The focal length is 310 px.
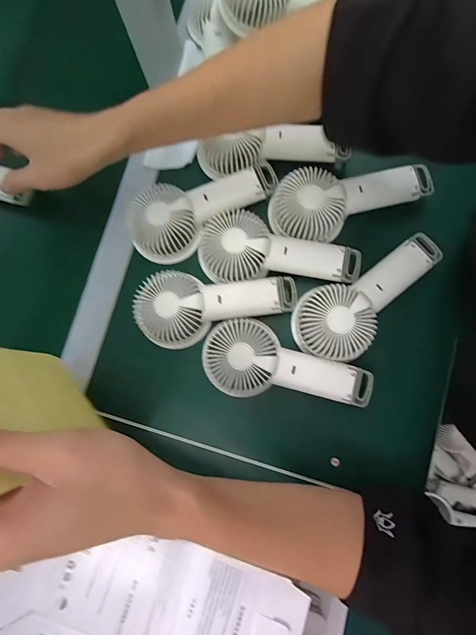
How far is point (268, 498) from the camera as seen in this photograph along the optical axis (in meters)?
0.245

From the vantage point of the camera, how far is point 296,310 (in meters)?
0.359

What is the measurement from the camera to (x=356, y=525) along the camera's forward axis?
10.13 inches

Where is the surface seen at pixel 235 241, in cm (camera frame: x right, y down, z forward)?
(-0.3, -8.3, 34.5)

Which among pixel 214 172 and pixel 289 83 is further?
pixel 214 172

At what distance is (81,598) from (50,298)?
0.383 meters

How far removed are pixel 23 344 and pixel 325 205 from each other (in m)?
0.449

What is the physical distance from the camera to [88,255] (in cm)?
51.9

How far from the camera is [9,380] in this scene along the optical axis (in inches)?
9.39

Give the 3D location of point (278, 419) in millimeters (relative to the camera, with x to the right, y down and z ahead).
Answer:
(50, 129, 393)

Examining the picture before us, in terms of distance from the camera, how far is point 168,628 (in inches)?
10.11

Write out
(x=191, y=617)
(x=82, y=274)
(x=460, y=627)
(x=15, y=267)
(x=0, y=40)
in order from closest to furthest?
1. (x=460, y=627)
2. (x=191, y=617)
3. (x=15, y=267)
4. (x=82, y=274)
5. (x=0, y=40)

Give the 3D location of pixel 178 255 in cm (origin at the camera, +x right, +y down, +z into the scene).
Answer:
(-7.3, -7.4, 37.8)

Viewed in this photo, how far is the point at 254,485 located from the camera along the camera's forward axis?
0.256 meters

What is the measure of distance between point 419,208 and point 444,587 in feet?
1.174

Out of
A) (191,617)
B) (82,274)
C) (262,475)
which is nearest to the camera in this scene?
(191,617)

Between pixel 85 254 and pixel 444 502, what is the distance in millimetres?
984

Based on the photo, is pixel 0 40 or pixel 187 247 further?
pixel 0 40

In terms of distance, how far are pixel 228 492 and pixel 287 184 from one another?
30.9 cm

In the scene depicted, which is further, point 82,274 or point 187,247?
point 82,274

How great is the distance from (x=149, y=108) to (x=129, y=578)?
1.309 feet

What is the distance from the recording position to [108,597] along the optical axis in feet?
0.869

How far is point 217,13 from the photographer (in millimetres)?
372
